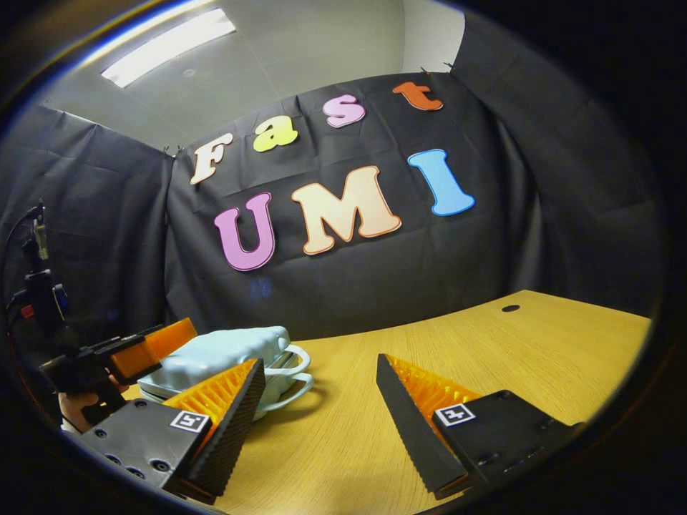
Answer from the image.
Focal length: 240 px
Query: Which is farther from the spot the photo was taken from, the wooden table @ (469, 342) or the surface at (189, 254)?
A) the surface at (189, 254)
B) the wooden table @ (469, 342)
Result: A
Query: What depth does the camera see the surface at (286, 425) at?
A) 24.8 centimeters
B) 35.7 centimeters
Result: A
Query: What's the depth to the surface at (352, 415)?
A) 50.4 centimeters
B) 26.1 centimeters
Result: B
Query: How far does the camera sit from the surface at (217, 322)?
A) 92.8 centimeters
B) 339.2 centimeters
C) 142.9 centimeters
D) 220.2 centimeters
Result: A
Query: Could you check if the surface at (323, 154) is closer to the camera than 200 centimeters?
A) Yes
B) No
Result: A
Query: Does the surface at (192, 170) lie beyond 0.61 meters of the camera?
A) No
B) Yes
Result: B
